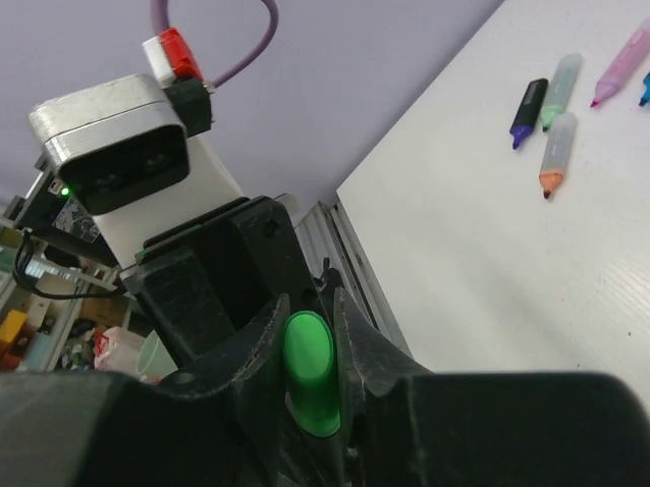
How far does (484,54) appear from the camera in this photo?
0.60 m

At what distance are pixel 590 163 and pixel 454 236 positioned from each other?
0.519ft

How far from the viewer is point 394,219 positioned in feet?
1.95

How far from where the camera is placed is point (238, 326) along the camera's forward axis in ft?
0.59

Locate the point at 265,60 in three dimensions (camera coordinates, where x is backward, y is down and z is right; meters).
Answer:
(-0.625, -0.284, -0.093)

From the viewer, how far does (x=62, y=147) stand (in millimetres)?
121

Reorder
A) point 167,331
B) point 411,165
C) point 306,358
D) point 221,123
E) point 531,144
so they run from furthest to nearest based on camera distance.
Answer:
point 221,123, point 411,165, point 531,144, point 167,331, point 306,358

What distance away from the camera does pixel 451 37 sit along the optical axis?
662 mm

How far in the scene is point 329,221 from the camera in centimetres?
75.1

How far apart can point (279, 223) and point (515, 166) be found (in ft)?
1.28

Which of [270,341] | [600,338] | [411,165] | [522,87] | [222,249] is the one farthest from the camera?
[411,165]

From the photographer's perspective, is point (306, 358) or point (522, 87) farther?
point (522, 87)

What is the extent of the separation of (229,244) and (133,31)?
53.9 centimetres

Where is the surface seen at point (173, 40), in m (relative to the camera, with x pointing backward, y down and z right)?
(-0.149, -0.076, -0.056)

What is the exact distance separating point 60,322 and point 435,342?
10.189 feet

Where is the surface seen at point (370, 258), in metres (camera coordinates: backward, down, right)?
(-0.598, 0.022, 0.067)

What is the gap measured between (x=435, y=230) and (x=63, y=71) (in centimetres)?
56.4

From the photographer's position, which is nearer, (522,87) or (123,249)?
(123,249)

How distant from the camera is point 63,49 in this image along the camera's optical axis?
21.89 inches

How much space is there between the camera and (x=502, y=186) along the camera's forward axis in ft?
1.53

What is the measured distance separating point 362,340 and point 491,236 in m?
0.40

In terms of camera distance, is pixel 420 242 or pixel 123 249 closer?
pixel 123 249

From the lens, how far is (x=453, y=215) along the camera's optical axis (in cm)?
50.6
